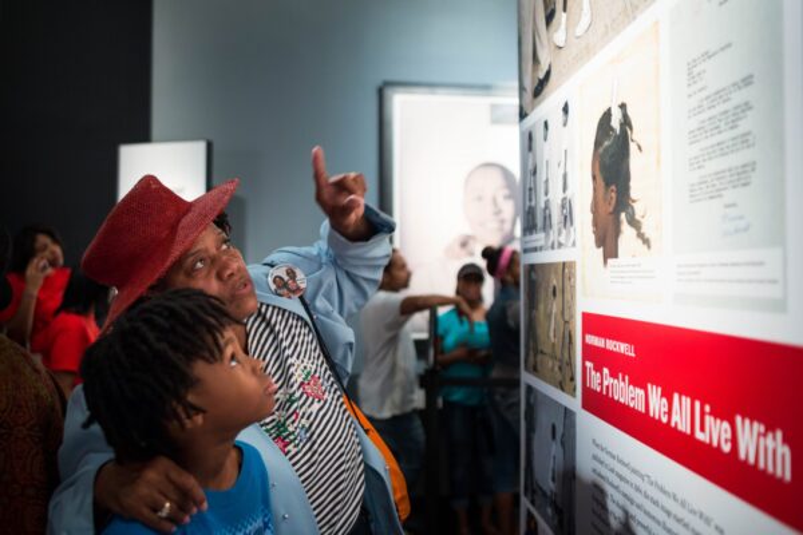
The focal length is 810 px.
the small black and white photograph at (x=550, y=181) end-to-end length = 0.31m
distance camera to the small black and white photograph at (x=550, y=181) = 1.66m
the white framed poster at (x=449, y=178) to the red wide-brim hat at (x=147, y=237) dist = 2.33m
